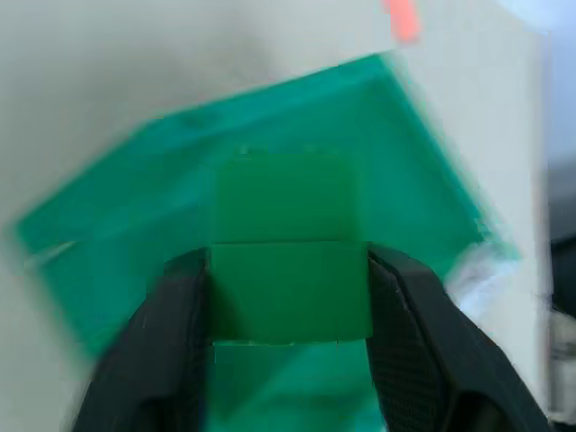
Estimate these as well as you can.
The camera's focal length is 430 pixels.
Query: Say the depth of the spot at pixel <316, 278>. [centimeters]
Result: About 8.4 cm.
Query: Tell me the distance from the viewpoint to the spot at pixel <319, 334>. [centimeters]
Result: About 8.2 cm.
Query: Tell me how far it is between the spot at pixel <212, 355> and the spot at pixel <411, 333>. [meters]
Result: About 0.050 m.
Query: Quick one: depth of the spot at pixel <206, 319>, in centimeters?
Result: About 7.6 cm.
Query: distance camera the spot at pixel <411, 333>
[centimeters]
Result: About 6.6 cm.
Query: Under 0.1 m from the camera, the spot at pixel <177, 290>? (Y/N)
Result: Y.
